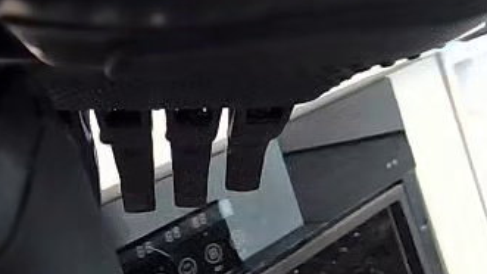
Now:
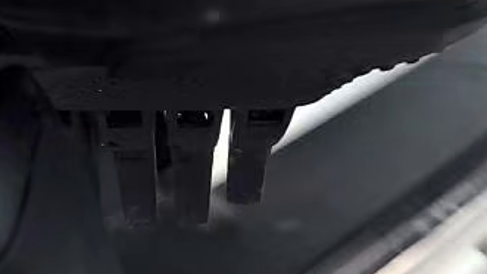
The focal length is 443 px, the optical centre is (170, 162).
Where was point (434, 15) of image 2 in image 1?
on the gripper
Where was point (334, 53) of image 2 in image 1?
on the gripper
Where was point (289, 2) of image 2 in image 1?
on the gripper
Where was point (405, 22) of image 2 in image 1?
on the gripper
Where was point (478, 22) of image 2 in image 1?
on the gripper
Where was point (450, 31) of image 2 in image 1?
on the gripper
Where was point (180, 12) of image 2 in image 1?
on the gripper
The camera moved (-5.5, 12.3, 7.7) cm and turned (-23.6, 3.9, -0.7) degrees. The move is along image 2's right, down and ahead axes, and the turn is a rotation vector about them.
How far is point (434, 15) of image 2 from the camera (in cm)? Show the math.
Same point in image 1: it moves with the camera, so can't triangulate
Estimated depth ≈ 6.1 cm
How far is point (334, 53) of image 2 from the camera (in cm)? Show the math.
Same point in image 1: it moves with the camera, so can't triangulate
Estimated depth ≈ 6.7 cm
